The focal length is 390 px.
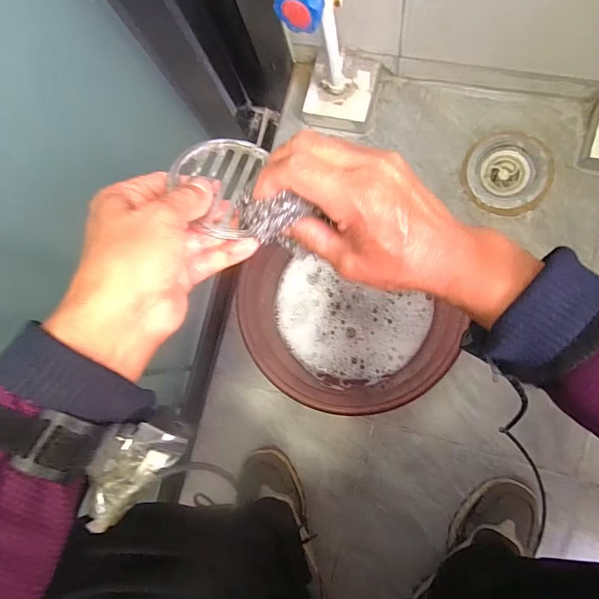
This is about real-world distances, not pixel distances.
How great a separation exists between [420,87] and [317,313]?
1.355 ft

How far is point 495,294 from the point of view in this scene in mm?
238

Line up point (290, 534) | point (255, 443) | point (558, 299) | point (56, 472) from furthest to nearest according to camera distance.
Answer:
point (255, 443), point (290, 534), point (558, 299), point (56, 472)

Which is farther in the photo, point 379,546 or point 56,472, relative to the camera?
point 379,546

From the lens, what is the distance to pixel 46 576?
0.205 meters

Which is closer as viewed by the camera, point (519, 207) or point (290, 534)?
point (290, 534)

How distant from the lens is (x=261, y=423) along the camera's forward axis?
63.4 centimetres

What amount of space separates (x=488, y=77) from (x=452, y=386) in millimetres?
485

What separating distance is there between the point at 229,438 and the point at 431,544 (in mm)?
365

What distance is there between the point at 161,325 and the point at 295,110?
22.59 inches

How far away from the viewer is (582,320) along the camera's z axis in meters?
0.217

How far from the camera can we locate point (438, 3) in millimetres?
533

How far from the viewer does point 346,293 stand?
24.66 inches

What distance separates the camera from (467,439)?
58.1 cm

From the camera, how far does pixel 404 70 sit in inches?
25.92

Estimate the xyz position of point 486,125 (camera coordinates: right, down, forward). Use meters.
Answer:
(0.306, -0.281, 0.652)

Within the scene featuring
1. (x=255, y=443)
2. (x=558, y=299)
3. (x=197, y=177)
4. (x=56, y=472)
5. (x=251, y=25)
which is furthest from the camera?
(x=255, y=443)

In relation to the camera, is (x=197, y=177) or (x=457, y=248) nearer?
(x=457, y=248)

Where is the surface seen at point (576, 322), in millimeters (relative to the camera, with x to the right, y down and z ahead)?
(159, 14, 218)

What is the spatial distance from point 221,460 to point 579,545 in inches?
22.37

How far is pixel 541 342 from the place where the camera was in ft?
0.743

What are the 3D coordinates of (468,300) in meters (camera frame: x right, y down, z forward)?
(0.109, 0.002, 0.247)

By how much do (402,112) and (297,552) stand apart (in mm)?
697
